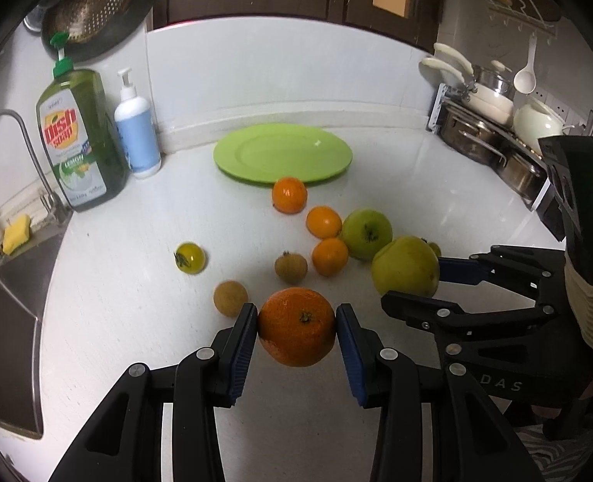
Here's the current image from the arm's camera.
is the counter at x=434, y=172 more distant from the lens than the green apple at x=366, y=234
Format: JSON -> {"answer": true}
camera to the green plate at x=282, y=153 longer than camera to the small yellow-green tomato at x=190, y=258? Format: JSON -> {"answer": true}
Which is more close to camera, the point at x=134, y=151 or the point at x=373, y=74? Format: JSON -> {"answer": "point at x=134, y=151"}
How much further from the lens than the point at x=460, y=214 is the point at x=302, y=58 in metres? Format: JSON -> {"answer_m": 0.059}
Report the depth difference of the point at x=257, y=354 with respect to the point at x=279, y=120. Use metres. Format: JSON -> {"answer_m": -0.279}
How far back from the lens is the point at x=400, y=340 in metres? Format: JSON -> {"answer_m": 0.180}
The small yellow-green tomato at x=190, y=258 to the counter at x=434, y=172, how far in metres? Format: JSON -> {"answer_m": 0.446}
